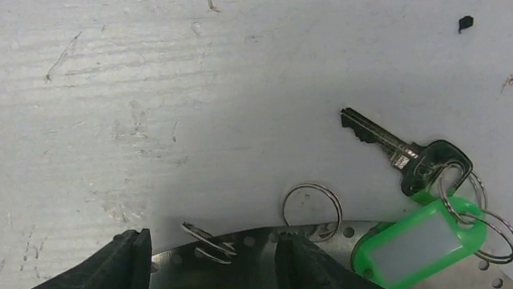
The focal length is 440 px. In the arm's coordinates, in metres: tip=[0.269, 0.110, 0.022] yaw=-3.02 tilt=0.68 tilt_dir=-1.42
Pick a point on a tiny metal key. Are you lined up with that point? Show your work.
Tiny metal key: pixel (417, 160)
Going straight down, the gripper lands at: (214, 223)
Offset right in the picture ~ 0.076 m
Offset up in the picture ~ 0.025 m
Picture right, in the arm's axes = (cos(yaw), sin(yaw)) = (cos(-3.02), sin(-3.02)) = (-0.993, -0.121)
Picture up, in the arm's axes = (-sin(yaw), cos(yaw)) = (0.121, -0.993)
Move = offset right * picture right + offset up * picture up = 0.076 * (-0.993, -0.121) + 0.025 * (0.121, -0.993) = (-0.072, -0.034) m
Goal = tip + move = (0.269, 0.110) + (-0.072, -0.034) = (0.197, 0.076) m
Length of the move = sqrt((-0.072)**2 + (-0.034)**2) = 0.080 m
Lined up (within 0.02 m)? 0.080 >= 0.02, so no
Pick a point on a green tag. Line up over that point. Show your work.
Green tag: pixel (400, 256)
Going straight down, the gripper lands at: (214, 223)
Offset right in the picture ~ 0.068 m
Offset up in the picture ~ -0.009 m
Picture right, in the arm's axes = (cos(yaw), sin(yaw)) = (cos(-3.02), sin(-3.02)) = (-0.993, -0.121)
Picture up, in the arm's axes = (-sin(yaw), cos(yaw)) = (0.121, -0.993)
Move = offset right * picture right + offset up * picture up = 0.068 * (-0.993, -0.121) + (-0.009) * (0.121, -0.993) = (-0.069, 0.001) m
Goal = tip + move = (0.269, 0.110) + (-0.069, 0.001) = (0.200, 0.111) m
Length of the move = sqrt((-0.069)**2 + 0.001**2) = 0.069 m
Lined up to begin with (within 0.02 m)? 0.069 >= 0.02, so no
